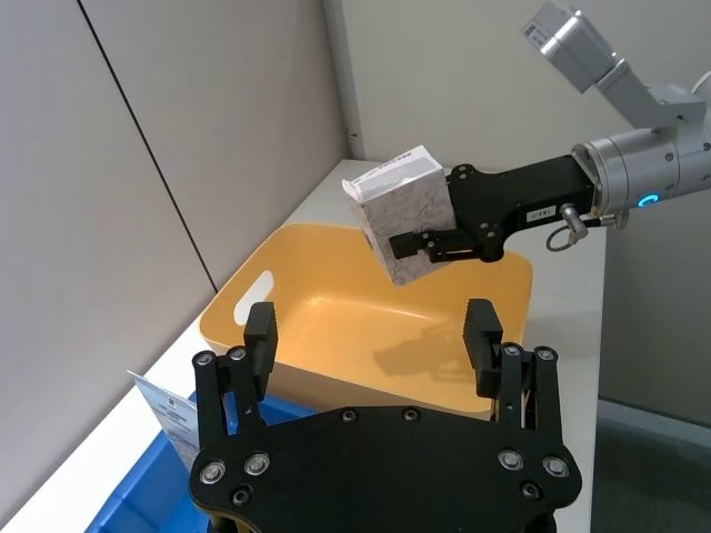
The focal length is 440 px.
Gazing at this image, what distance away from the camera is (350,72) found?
0.871 meters

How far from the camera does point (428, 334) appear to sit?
558mm

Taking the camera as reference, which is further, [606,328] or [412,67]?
[606,328]

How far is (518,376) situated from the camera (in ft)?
0.471

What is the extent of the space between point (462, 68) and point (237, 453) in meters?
0.812

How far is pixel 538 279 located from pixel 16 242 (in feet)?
2.055

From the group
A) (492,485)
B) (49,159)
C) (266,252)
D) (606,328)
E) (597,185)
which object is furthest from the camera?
(606,328)

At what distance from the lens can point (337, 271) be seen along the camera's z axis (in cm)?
58.3

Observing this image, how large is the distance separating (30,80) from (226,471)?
1.391 feet

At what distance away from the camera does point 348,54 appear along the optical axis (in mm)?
849

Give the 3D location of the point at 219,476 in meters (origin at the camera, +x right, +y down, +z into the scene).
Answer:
(-0.033, 0.052, 0.107)

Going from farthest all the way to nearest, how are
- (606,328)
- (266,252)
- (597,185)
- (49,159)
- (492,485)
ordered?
(606,328) → (266,252) → (49,159) → (597,185) → (492,485)

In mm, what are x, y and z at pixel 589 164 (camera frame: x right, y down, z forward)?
(164, -71, 303)

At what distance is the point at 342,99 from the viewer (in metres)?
0.926

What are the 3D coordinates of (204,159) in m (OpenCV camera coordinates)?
(-0.205, -0.147, 0.593)

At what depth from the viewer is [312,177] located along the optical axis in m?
0.889

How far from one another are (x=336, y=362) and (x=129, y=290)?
26.0 cm

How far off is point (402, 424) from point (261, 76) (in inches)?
26.40

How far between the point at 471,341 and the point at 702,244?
0.885 metres

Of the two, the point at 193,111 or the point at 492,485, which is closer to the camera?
the point at 492,485

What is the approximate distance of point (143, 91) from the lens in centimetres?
48.5

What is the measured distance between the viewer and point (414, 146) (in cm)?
92.2

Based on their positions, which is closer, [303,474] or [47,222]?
[303,474]
